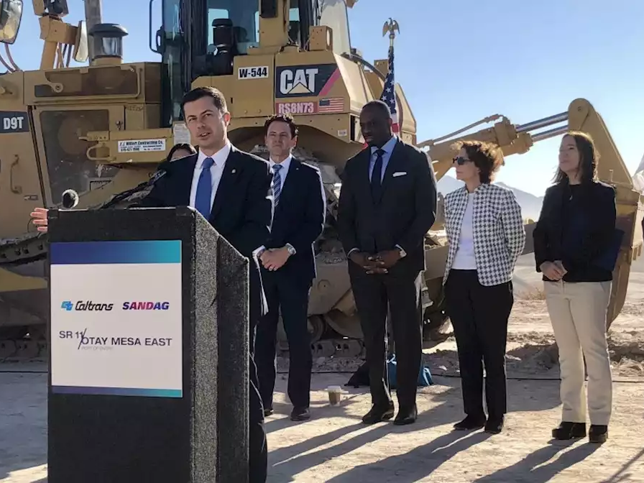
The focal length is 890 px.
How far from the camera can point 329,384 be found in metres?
6.58

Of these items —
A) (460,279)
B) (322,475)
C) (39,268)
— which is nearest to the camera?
(322,475)

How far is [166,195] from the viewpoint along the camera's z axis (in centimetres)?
344

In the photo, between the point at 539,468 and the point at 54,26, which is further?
the point at 54,26

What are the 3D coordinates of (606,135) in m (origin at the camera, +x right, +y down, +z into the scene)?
(2.47, -0.92, 7.76)

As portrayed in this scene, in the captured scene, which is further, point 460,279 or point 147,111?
point 147,111

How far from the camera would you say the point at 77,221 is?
8.47 ft

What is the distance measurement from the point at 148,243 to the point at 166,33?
6.14 metres

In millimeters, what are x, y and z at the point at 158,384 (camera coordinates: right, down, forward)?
(-461, 402, 2511)

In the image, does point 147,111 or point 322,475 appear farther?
point 147,111

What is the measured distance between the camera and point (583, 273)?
4654 mm

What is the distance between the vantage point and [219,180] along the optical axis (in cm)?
333

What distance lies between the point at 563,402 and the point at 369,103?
197cm

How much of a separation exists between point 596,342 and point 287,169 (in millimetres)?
1996

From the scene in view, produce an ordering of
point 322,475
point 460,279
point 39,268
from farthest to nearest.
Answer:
point 39,268, point 460,279, point 322,475

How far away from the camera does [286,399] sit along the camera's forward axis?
19.8 feet

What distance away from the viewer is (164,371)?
2.51 meters

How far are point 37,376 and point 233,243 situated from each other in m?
4.34

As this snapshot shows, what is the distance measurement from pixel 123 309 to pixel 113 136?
19.3 feet

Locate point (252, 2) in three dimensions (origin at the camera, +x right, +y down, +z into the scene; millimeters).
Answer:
(-614, -2116, 7897)

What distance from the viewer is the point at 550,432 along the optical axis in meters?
4.96

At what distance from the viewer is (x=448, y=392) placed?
20.4 ft

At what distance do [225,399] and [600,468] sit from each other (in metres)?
2.15
